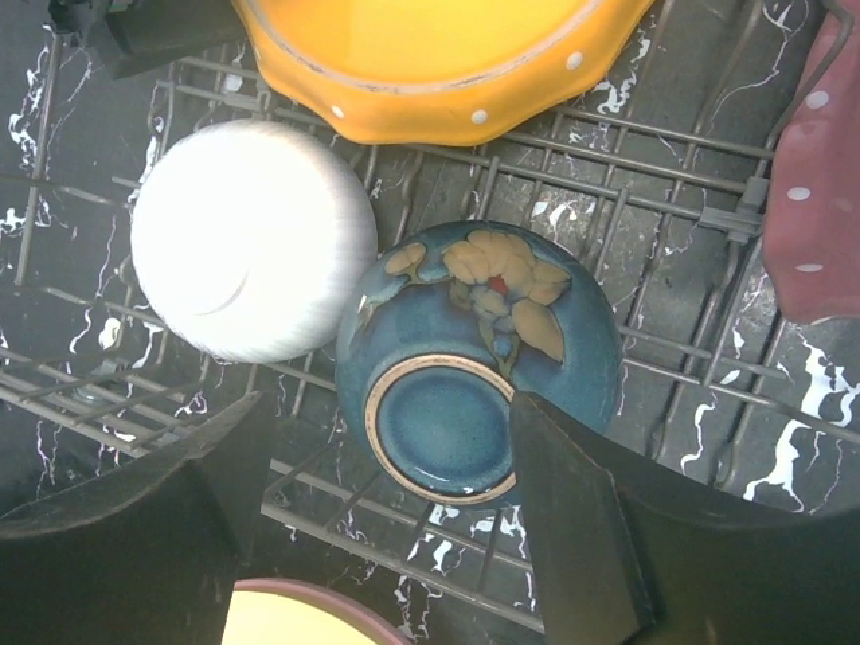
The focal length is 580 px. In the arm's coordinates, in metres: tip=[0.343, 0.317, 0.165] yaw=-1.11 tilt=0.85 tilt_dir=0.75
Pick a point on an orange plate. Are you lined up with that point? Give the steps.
Orange plate: at (415, 70)
Where the gripper would land if lowered vertically: (437, 375)
Gap right in the image ~ -0.015 m
Gap up in the image ~ 0.111 m
Image right, in the arm's axes = (cos(yaw), sin(yaw)) = (cos(-1.11), sin(-1.11)) = (0.445, -0.896)
Image up, in the arm's axes = (-sin(yaw), cos(yaw)) = (0.896, 0.445)
Move = gap right * image right + gap up * image up = -0.015 * (0.445, -0.896) + 0.111 * (0.896, 0.445) = (0.093, 0.063) m
New position = tip + move = (0.343, 0.317) + (0.093, 0.063) = (0.436, 0.380) m
Length of the move = sqrt(0.093**2 + 0.063**2) = 0.112 m
Lined up (within 0.02 m)? 0.112 >= 0.02, so no
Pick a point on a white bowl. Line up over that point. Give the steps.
White bowl: at (253, 238)
Where the gripper would land if lowered vertically: (437, 375)
Gap right in the image ~ -0.078 m
Gap up in the image ~ 0.049 m
Image right, in the arm's axes = (cos(yaw), sin(yaw)) = (cos(-1.11), sin(-1.11)) = (0.445, -0.896)
Image up, in the arm's axes = (-sin(yaw), cos(yaw)) = (0.896, 0.445)
Move = gap right * image right + gap up * image up = -0.078 * (0.445, -0.896) + 0.049 * (0.896, 0.445) = (0.009, 0.092) m
New position = tip + move = (0.343, 0.317) + (0.009, 0.092) = (0.352, 0.409) m
Length of the move = sqrt(0.009**2 + 0.092**2) = 0.092 m
Lined up before the move (within 0.02 m)? 0.092 >= 0.02, so no
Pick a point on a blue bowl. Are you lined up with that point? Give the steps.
Blue bowl: at (479, 321)
Where the gripper would land if lowered vertically: (437, 375)
Gap right in the image ~ 0.013 m
Gap up in the image ~ 0.017 m
Image right, in the arm's axes = (cos(yaw), sin(yaw)) = (cos(-1.11), sin(-1.11)) = (0.445, -0.896)
Image up, in the arm's axes = (-sin(yaw), cos(yaw)) = (0.896, 0.445)
Move = gap right * image right + gap up * image up = 0.013 * (0.445, -0.896) + 0.017 * (0.896, 0.445) = (0.021, -0.004) m
New position = tip + move = (0.343, 0.317) + (0.021, -0.004) = (0.364, 0.313) m
Length of the move = sqrt(0.021**2 + (-0.004)**2) = 0.021 m
Lined up (within 0.02 m)? 0.021 >= 0.02, so no
